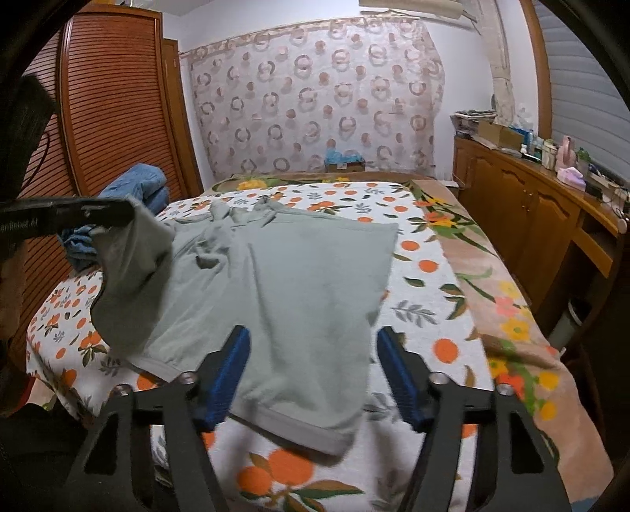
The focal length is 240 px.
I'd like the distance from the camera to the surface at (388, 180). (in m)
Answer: About 1.324m.
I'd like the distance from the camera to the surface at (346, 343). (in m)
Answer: About 0.178m.
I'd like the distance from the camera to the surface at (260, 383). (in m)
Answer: About 0.156m.
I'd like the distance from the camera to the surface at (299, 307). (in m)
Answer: About 0.214m.
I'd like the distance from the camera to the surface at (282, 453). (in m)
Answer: About 0.115m.
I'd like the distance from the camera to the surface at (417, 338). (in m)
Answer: About 0.172m.
